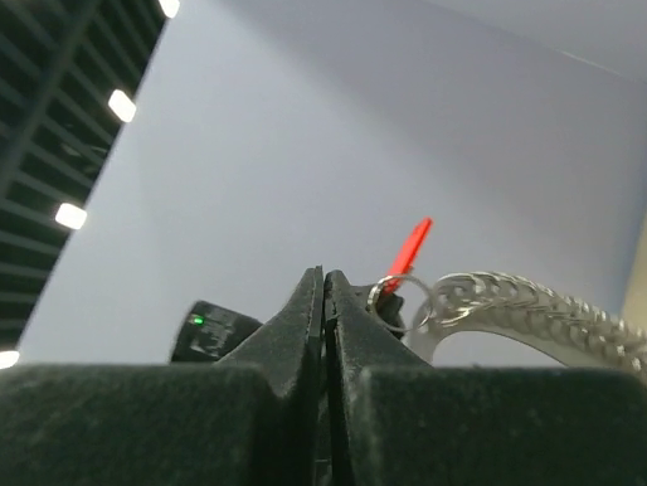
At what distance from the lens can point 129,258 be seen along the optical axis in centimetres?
83.0

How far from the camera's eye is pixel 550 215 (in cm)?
86.1

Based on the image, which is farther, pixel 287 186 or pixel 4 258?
pixel 4 258

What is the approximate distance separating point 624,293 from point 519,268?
18.6 centimetres

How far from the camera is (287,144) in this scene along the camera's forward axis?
866mm

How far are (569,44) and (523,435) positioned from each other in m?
1.02

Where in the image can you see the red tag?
[410,248]

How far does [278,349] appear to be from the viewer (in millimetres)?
89

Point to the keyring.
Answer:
[549,316]

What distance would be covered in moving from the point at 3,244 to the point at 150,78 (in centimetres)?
194.7

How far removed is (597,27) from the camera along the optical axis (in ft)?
2.67

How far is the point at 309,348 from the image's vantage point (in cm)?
9.0

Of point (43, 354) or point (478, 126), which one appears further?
point (478, 126)

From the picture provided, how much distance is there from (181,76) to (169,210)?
245 mm

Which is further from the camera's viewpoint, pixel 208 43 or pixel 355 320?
pixel 208 43

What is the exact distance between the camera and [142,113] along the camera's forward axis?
866 mm

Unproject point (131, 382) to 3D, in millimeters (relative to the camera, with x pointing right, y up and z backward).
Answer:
(-13, -10, -35)

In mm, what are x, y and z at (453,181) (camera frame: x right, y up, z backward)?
(229, 108, -866)

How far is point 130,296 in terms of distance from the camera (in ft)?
2.70
